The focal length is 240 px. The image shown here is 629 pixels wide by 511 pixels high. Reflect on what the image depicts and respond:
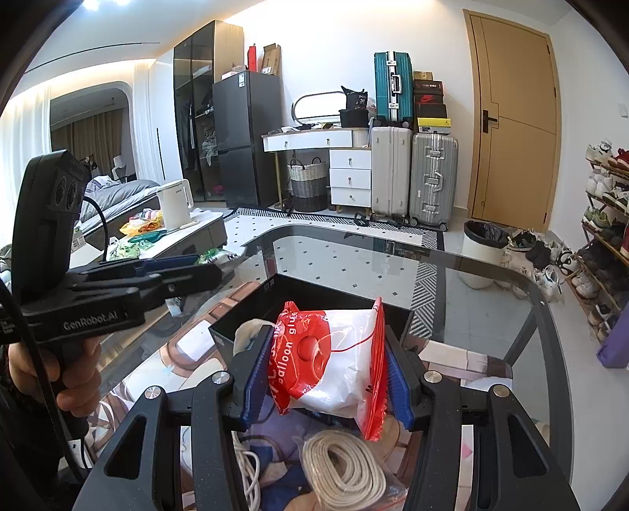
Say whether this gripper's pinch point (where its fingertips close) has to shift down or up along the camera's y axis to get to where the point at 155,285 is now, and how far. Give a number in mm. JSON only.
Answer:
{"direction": "up", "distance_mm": 29}

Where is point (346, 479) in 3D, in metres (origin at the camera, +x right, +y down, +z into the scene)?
(0.016, 0.168, 0.141)

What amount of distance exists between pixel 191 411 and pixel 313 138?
6.720 ft

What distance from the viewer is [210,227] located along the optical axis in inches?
40.85

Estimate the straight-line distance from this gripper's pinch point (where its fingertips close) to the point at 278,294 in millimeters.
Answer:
192

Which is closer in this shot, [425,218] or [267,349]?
[267,349]

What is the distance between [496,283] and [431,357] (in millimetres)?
288

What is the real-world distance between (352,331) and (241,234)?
73.73 inches

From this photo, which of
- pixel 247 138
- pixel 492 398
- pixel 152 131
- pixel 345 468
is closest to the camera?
pixel 492 398

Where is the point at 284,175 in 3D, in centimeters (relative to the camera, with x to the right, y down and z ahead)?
(-42.6, -98.5, 230.5)

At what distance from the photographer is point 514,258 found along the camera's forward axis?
4.311ft

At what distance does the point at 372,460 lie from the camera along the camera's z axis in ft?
0.51

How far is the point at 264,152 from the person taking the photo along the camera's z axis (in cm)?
207.9

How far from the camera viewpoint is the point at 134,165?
259.2cm

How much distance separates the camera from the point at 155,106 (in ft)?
6.82

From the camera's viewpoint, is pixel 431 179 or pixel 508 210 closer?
pixel 431 179

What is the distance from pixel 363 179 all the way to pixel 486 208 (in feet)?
4.07

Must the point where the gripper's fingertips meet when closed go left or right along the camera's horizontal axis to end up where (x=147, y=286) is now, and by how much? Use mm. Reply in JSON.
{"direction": "left", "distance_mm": 103}

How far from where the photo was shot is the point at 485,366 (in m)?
0.24

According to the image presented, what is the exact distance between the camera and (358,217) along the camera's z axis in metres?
1.96

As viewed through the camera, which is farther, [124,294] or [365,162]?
[365,162]

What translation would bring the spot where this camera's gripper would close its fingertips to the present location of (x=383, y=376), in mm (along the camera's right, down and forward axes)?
(22, 7, -38)

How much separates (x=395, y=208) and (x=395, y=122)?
0.68m

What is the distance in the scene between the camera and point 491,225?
106.0 cm

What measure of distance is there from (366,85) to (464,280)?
2.04 metres

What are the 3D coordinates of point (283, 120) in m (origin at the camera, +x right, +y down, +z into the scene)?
(-0.451, -1.600, 2.144)

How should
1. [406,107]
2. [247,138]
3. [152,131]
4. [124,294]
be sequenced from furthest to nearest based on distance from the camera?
1. [152,131]
2. [247,138]
3. [406,107]
4. [124,294]
